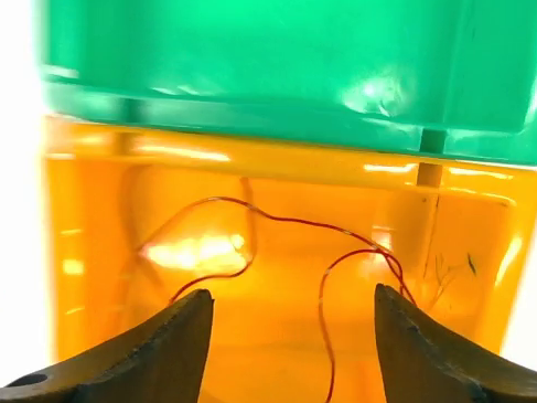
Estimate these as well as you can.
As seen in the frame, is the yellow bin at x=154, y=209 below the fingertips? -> no
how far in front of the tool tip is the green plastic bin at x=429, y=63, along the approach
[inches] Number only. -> 4.0
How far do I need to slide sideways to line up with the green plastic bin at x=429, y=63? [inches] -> 2.4 to the right
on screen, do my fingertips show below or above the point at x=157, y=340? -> above
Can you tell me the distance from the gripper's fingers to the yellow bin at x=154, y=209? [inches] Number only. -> 3.7
